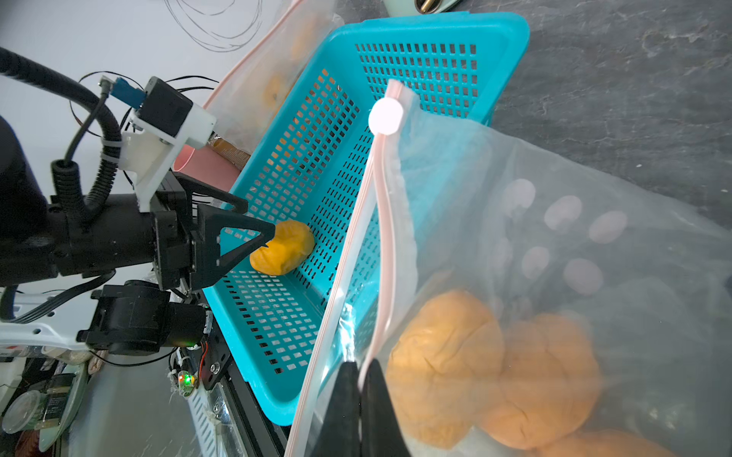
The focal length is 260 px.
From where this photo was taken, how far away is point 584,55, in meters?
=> Looks like 0.261 m.
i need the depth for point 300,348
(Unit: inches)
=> About 10.4 in.
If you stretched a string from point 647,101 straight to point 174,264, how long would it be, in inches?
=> About 16.5 in, straight-line.
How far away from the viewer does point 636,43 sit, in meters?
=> Maybe 0.239 m.
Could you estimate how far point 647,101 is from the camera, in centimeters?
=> Close to 22.1 cm.
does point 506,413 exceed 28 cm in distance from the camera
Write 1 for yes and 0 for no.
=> 0
